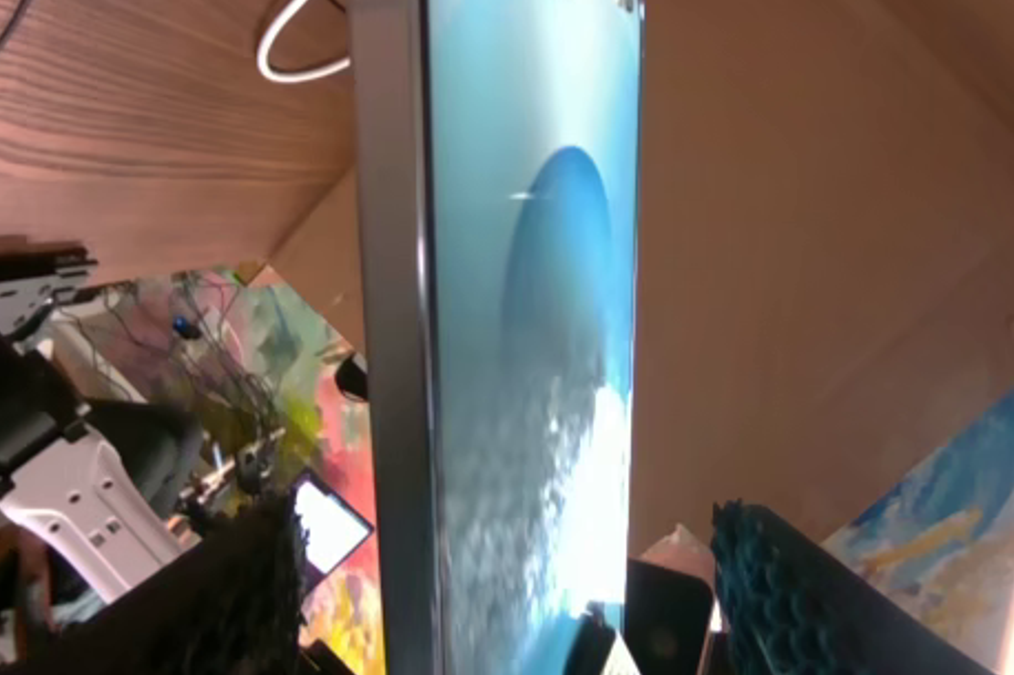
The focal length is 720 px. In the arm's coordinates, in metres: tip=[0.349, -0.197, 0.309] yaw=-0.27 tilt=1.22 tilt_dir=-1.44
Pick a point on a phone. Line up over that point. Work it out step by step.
Phone: pixel (494, 9)
Where the gripper would land: (516, 534)
Error right in the picture ≈ 0.042 m, ignoring height (the point only appears left of the landing spot because of the viewpoint)
Error up in the picture ≈ 0.025 m
Picture right, in the arm's axes = (cos(yaw), sin(yaw)) = (cos(-0.27), sin(-0.27)) = (0.964, -0.267)
Picture up, in the arm's axes = (-sin(yaw), cos(yaw)) = (0.267, 0.964)
Move = error right × picture right + error up × picture up = 0.042 × (0.964, -0.267) + 0.025 × (0.267, 0.964) = (0.047, 0.013) m
New position = tip + move = (0.349, -0.197) + (0.047, 0.013) = (0.396, -0.184) m
Length of the move = √(0.047² + 0.013²) = 0.049 m
Lined up before moving (within 0.02 m)? 0.049 ≥ 0.02, so no
